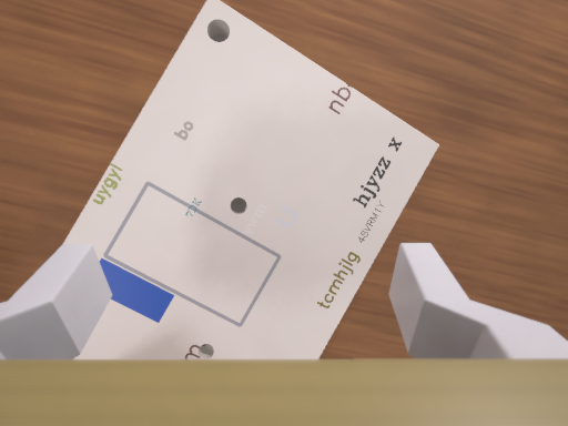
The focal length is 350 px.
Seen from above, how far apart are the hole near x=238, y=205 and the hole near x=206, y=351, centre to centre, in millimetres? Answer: 68 millimetres
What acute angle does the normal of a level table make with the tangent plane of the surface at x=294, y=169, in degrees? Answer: 90 degrees
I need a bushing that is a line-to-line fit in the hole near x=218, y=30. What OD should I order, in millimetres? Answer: 10 millimetres
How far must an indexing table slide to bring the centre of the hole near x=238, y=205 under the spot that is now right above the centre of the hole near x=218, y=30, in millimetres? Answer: 78 millimetres
